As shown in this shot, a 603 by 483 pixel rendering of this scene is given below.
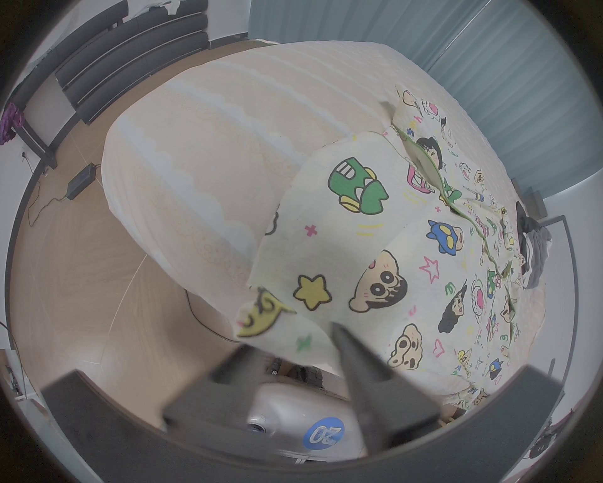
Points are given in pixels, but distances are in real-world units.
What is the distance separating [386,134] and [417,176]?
0.210 feet

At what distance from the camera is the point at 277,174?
0.115 m

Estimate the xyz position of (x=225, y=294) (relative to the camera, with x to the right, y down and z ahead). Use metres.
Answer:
(-0.050, 0.034, 0.097)

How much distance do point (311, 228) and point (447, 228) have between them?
0.502 ft

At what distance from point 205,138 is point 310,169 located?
0.305 feet

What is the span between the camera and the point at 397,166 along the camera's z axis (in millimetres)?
138

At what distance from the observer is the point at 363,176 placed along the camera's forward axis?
4.95 inches

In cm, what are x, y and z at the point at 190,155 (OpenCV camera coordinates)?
(-8.7, -6.8, 10.3)

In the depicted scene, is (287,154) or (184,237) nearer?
(184,237)

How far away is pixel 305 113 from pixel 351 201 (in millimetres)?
106

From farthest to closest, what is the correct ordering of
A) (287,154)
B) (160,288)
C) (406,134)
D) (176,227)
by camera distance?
(160,288)
(406,134)
(287,154)
(176,227)

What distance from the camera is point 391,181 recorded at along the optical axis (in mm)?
133

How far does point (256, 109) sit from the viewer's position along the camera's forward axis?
0.415 feet

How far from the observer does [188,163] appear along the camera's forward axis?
0.102 metres

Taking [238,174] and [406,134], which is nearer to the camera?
[238,174]

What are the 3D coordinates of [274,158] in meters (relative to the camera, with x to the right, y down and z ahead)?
(-0.022, -0.064, 0.117)

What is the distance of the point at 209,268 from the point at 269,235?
4.5cm

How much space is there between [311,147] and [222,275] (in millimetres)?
123

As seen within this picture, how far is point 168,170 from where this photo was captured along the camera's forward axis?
97 mm

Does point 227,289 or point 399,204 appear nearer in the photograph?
point 227,289

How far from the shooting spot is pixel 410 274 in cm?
15.1

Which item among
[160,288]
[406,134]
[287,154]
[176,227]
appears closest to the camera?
[176,227]

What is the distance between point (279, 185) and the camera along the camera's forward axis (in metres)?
0.114
